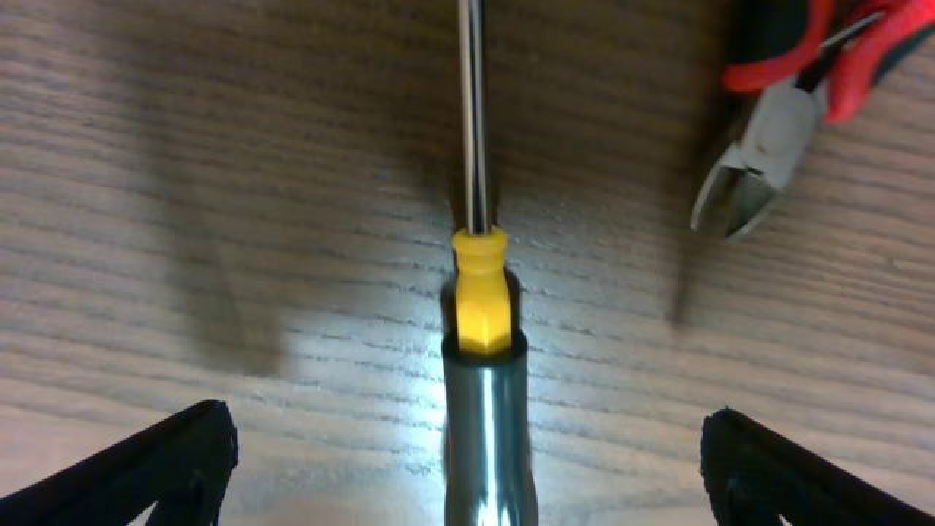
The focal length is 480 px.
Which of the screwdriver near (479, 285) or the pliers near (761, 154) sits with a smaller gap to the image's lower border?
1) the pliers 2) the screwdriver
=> 2) the screwdriver
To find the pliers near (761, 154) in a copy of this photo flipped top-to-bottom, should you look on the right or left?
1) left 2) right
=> 2) right
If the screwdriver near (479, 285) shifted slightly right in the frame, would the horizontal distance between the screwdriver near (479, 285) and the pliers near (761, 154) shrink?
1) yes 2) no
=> 1) yes
